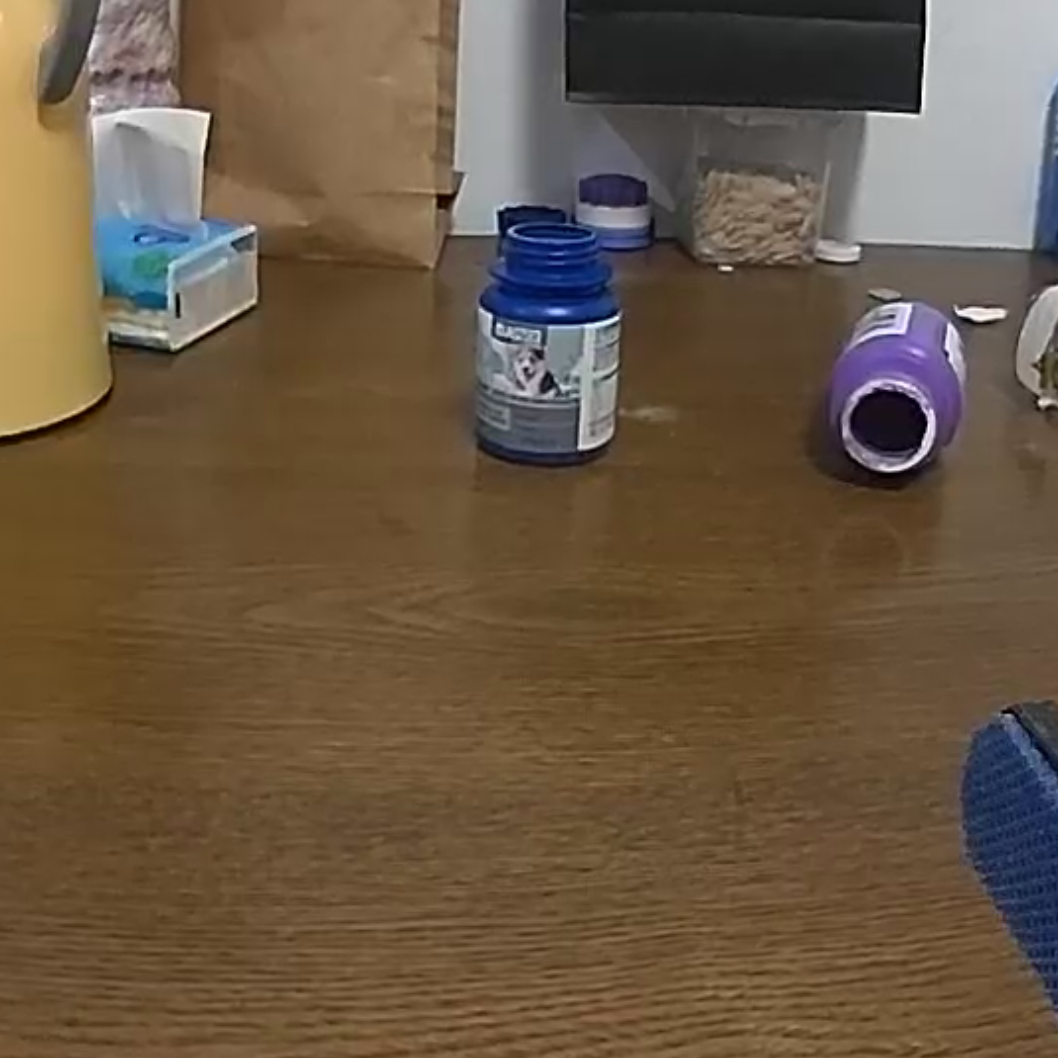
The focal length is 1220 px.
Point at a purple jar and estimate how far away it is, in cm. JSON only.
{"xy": [898, 392], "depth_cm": 50.1}
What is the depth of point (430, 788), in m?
0.32
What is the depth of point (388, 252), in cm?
85.0
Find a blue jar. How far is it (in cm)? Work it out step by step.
Location: (546, 313)
Endpoints: (544, 464), (552, 219)
Size in the image = √((552 − 544)² + (464 − 219)²) = 245 px
Physical size ≈ 10.6 cm
Distance = focal length × physical size / size in the image = 1220 × 10.6 / 245 = 52.8 cm
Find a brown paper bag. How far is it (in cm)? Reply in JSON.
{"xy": [315, 8], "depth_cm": 84.0}
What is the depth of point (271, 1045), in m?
0.23
